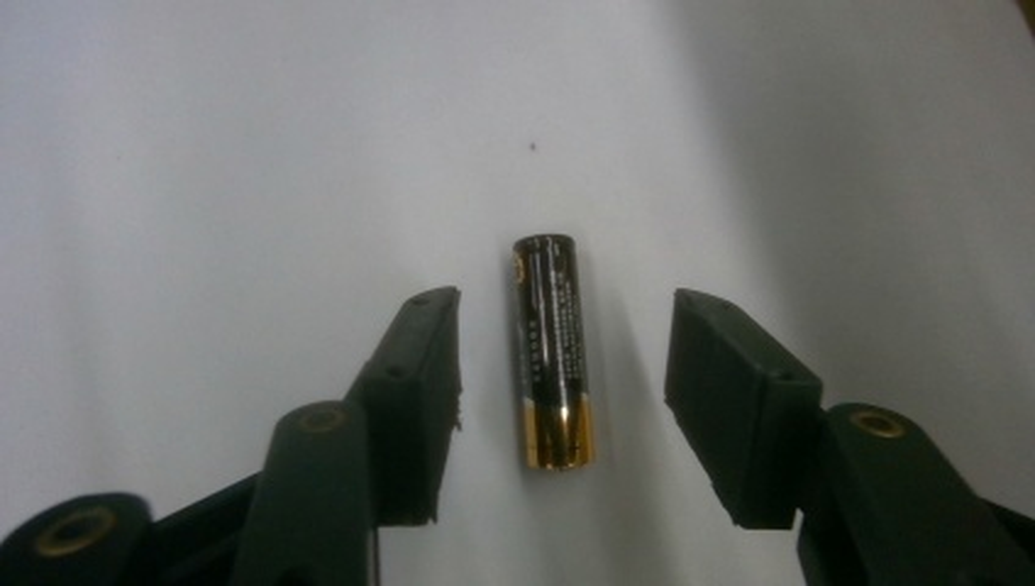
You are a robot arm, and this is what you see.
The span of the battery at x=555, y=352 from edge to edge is 0.014 meters.
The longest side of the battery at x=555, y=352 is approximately 0.049 meters.
